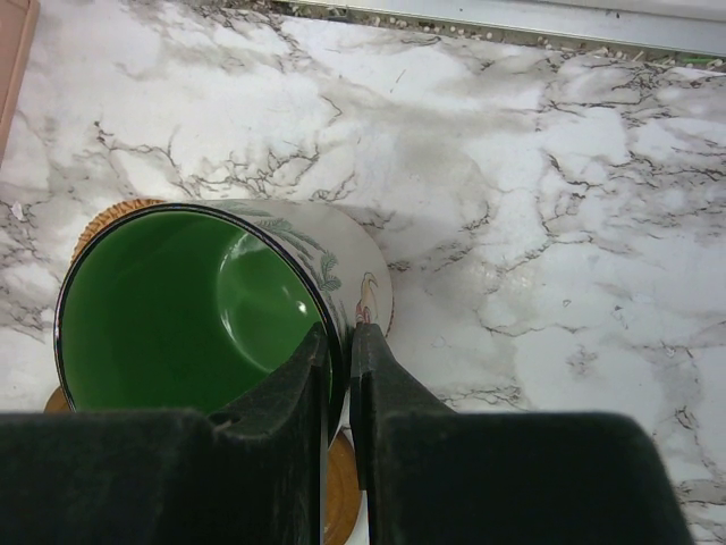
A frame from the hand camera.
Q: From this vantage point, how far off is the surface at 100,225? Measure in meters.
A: 0.279 m
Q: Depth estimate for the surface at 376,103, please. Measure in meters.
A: 0.251 m
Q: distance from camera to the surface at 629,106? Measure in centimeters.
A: 22.9 cm
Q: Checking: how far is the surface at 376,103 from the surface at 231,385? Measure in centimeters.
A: 16.9 cm
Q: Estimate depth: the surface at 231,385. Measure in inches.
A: 8.4 in
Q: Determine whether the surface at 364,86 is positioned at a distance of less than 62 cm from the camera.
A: Yes
